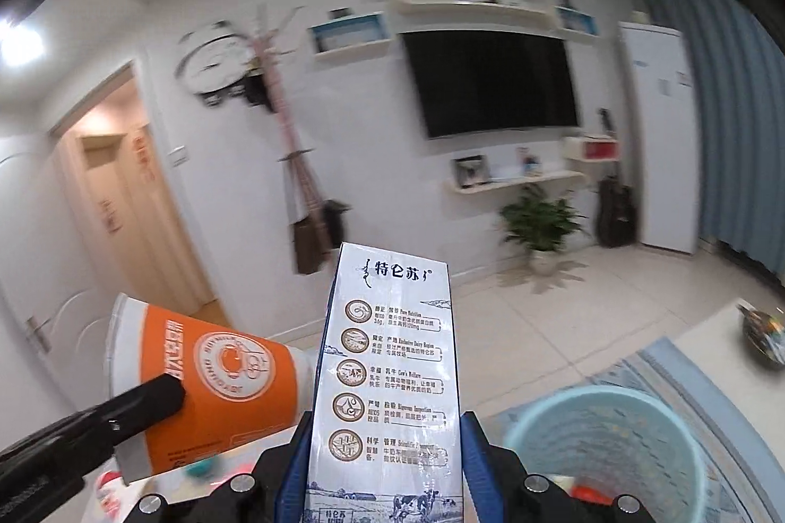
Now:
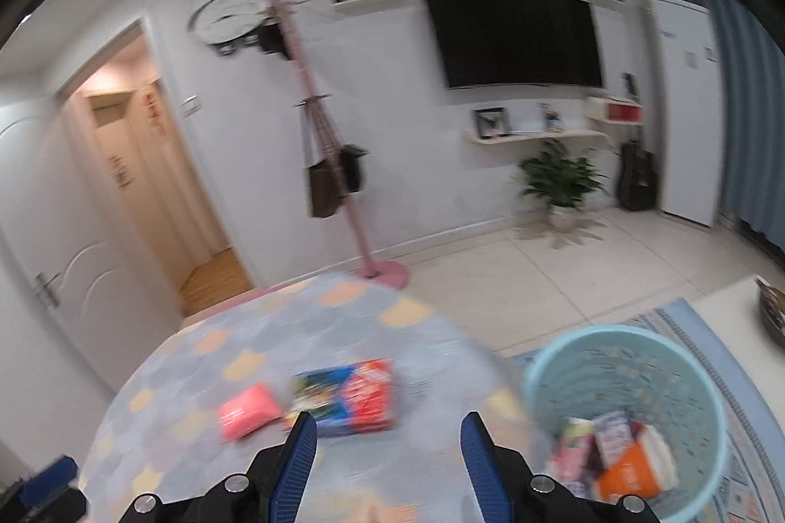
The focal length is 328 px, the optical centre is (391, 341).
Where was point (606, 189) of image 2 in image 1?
[586, 229]
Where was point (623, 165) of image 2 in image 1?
[602, 202]
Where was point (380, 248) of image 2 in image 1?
hidden
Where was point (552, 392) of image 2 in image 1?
[533, 454]
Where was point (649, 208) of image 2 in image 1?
[629, 242]
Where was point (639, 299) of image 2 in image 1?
[622, 337]
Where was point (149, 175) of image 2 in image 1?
[138, 222]
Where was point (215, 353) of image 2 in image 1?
hidden
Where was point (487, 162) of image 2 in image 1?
[468, 211]
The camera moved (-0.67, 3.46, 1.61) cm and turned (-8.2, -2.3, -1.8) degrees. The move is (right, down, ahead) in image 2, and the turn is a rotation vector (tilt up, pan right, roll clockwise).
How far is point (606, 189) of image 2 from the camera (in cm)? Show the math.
Match in image 1: (586, 229)
Lens distortion: too large to triangulate
Estimated depth ≈ 172.5 cm
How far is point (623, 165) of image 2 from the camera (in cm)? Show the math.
Match in image 1: (602, 202)
Lens distortion: too large to triangulate
Estimated depth ≈ 157.8 cm
